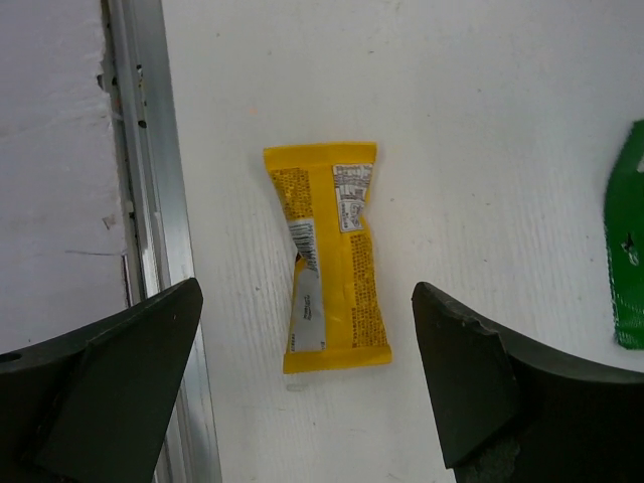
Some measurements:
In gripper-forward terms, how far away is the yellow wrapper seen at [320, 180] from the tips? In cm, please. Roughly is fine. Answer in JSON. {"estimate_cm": 9}
